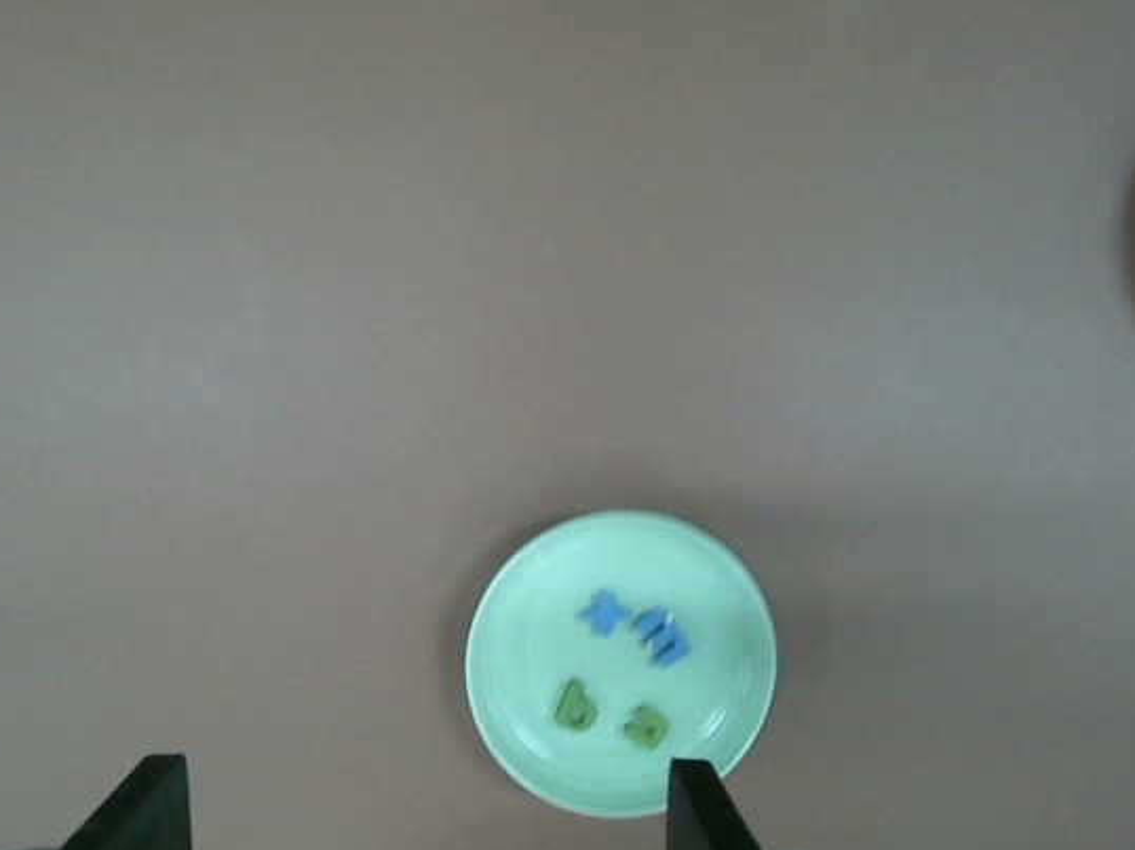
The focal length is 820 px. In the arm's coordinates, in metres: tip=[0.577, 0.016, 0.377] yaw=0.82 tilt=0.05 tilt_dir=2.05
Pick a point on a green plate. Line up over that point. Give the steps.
Green plate: pixel (526, 657)
Where the gripper would land: (455, 568)
Offset right in the picture ≈ 0.046 m
Offset up in the picture ≈ -0.060 m
Picture right, in the arm's axes = (cos(yaw), sin(yaw)) = (cos(0.82), sin(0.82)) = (0.682, 0.731)
Picture up, in the arm's axes = (-sin(yaw), cos(yaw)) = (-0.731, 0.682)
Move = offset right · picture right + offset up · picture up = 0.046 · (0.682, 0.731) + (-0.060) · (-0.731, 0.682) = (0.075, -0.007) m
Target = tip + move = (0.577, 0.016) + (0.075, -0.007) = (0.652, 0.009) m
Length of the move = √(0.075² + (-0.007)²) = 0.075 m
Lined up already (within 0.02 m)? 0.075 ≥ 0.02, so no
